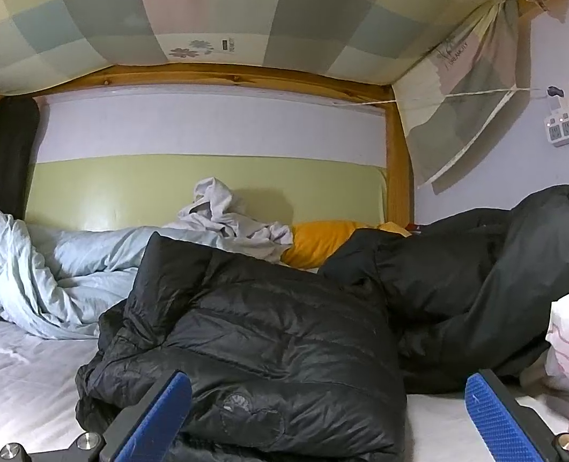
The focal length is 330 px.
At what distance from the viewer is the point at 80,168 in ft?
3.533

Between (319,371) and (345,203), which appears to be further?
(345,203)

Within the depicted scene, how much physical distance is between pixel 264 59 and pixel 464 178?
78.0cm

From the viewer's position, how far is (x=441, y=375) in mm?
325

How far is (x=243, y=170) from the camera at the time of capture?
1190 millimetres

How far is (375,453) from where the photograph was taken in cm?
16.3

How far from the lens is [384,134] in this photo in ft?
4.278

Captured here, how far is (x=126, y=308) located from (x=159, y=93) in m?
1.136

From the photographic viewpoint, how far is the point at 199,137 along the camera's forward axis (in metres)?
1.172

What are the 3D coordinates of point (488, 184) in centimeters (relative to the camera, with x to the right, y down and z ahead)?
(58.3, -15.5, 82.3)

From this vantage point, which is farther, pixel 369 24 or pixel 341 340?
pixel 369 24

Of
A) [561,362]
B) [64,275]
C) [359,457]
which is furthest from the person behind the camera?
[64,275]

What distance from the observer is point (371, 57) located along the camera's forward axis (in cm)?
98.9

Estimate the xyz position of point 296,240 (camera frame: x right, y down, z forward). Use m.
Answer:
(0.038, 0.029, 1.014)

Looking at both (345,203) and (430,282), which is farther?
(345,203)

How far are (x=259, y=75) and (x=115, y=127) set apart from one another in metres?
0.581

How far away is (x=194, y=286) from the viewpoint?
0.286m

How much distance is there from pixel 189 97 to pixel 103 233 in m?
0.658

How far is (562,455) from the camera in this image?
43 mm

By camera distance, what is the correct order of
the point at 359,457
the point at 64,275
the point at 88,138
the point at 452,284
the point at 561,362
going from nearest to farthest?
the point at 359,457 → the point at 561,362 → the point at 452,284 → the point at 64,275 → the point at 88,138

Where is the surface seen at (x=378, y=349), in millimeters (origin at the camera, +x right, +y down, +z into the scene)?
(75, 96, 247)

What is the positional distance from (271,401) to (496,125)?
0.952 metres

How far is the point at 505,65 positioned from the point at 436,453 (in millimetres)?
866
